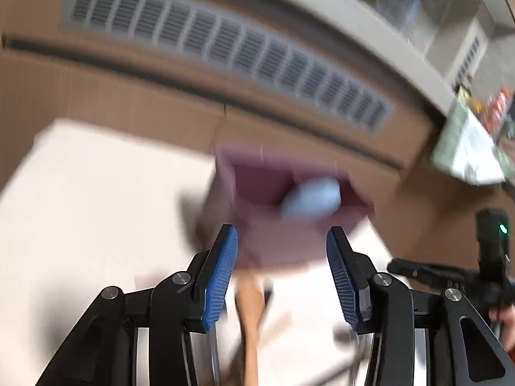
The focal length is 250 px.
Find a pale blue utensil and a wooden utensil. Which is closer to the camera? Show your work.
Pale blue utensil: pixel (312, 200), depth ≈ 23.9 cm
Wooden utensil: pixel (250, 321), depth ≈ 19.6 cm
Depths: 19.6 < 23.9
Closer to the camera: wooden utensil
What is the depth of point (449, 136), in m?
0.470
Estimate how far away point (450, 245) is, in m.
0.714
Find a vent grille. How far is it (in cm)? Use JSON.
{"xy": [223, 51], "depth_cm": 31.0}
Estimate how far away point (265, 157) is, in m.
0.257
